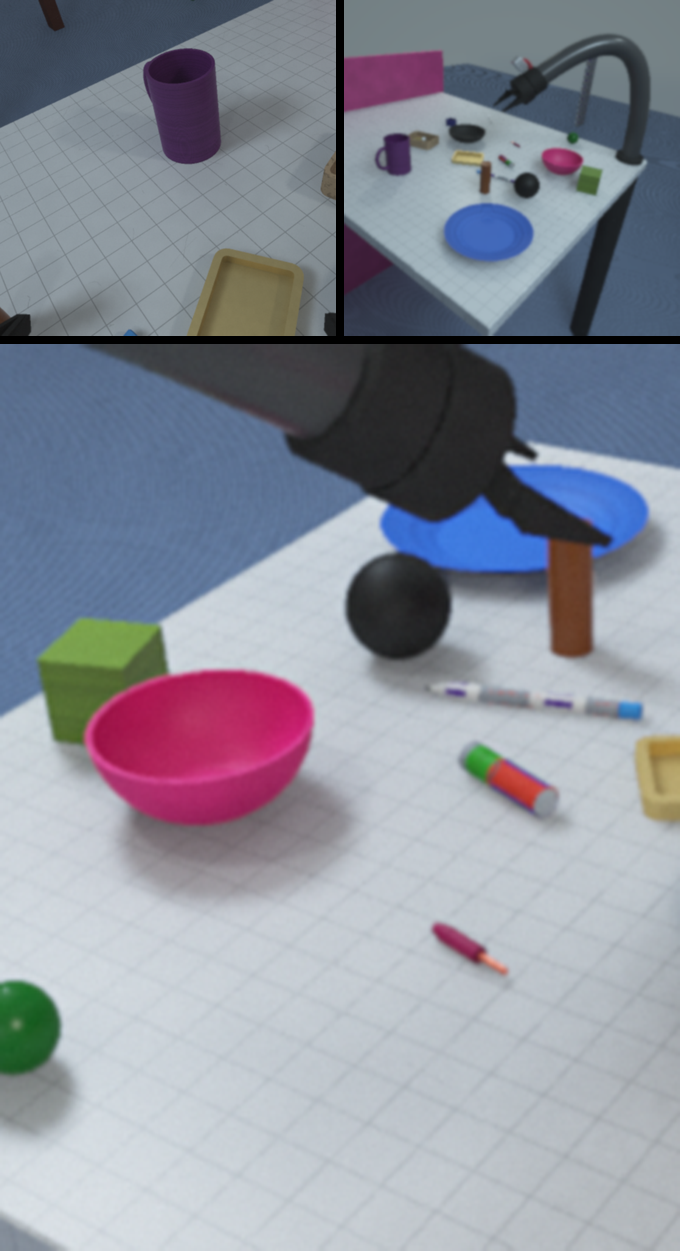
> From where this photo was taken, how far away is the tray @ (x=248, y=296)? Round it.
Approximately 11 inches.
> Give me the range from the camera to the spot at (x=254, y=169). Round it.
Approximately 15 inches.
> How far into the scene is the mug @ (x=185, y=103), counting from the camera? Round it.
Approximately 14 inches.
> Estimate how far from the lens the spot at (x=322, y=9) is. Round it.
Approximately 24 inches.
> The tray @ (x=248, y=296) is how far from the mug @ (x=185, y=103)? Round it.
Approximately 7 inches.
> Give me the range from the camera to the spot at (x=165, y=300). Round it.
Approximately 12 inches.
